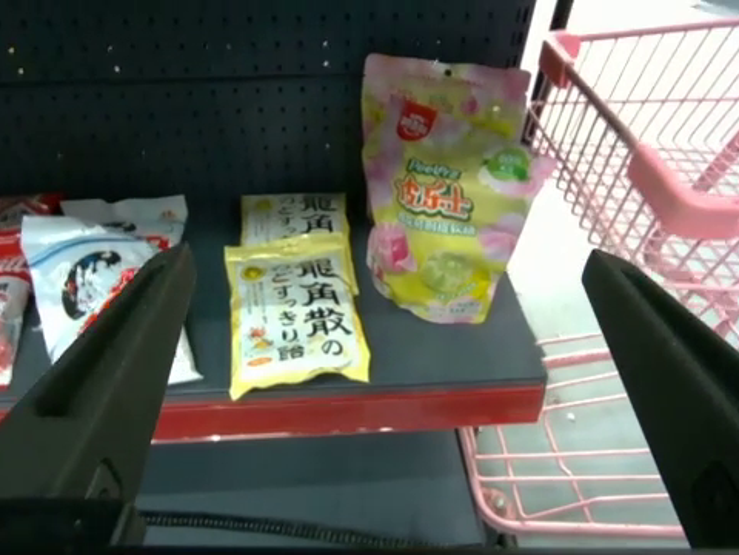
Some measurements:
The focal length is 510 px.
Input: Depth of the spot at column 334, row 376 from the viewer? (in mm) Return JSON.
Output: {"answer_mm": 456}
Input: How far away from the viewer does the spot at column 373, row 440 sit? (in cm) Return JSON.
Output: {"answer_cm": 81.1}
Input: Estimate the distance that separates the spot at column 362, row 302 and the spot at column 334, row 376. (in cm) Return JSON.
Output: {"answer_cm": 9.9}
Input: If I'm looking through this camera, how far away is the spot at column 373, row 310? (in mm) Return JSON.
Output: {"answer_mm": 523}
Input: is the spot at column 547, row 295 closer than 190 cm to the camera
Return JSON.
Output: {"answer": true}
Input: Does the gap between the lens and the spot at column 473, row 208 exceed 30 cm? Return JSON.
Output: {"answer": true}
